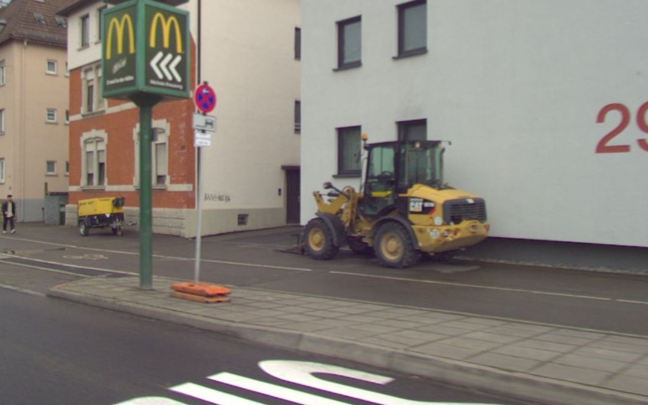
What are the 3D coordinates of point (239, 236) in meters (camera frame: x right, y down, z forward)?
(-3.03, 1.17, 21.96)

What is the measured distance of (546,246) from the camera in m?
13.5

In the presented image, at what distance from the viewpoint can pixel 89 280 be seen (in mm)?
10269

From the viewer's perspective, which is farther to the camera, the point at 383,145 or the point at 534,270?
the point at 383,145

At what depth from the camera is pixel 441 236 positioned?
12.1 metres

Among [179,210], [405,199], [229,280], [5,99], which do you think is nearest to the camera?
[229,280]

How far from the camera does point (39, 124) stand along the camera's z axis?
110ft

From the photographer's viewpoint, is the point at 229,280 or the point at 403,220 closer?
the point at 229,280

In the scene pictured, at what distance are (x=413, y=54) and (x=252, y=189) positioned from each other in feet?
32.7

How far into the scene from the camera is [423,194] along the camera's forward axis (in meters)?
12.6

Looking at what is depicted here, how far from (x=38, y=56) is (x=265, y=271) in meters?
27.6

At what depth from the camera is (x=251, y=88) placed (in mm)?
23351

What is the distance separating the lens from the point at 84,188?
87.4 feet

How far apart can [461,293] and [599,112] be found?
5020mm

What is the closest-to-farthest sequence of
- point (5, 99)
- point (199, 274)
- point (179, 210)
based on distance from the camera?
point (199, 274) → point (179, 210) → point (5, 99)

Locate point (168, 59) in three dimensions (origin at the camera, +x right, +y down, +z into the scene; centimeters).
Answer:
(-231, -207, 904)

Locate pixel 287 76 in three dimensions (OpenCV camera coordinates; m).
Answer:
(-1.48, -4.86, 24.71)

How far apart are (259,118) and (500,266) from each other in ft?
42.6

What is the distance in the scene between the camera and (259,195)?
77.7 feet

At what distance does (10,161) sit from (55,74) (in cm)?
552

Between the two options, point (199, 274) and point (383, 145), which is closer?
point (199, 274)

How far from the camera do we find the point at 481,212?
509 inches

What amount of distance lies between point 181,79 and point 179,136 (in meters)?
12.7
